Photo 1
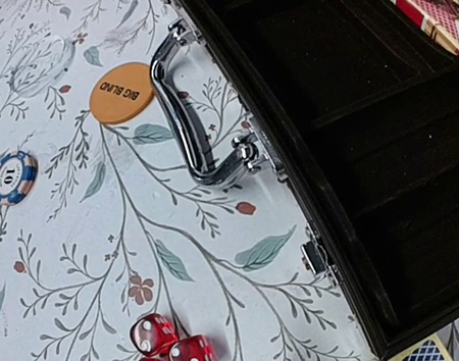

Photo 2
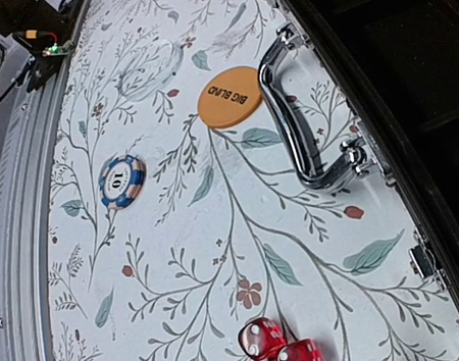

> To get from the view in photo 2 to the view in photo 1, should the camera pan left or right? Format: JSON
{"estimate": "right"}
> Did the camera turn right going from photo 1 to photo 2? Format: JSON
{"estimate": "no"}
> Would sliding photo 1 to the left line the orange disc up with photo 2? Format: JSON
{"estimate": "no"}
